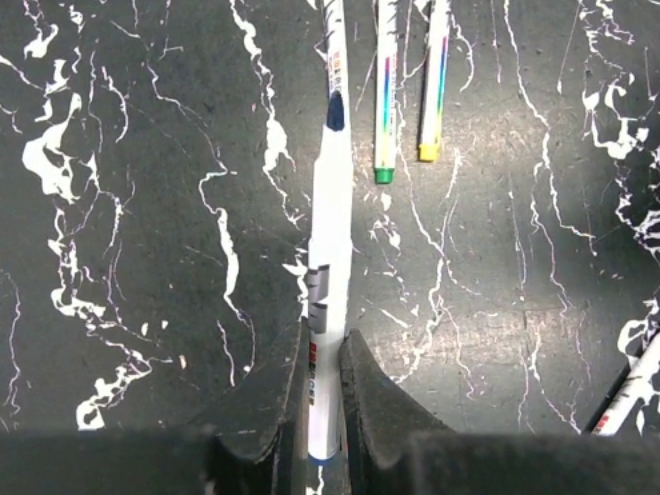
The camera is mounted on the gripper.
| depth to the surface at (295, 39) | 284 mm |
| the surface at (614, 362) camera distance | 297 mm |
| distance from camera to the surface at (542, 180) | 290 mm |
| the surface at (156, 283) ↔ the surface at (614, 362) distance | 266 mm |
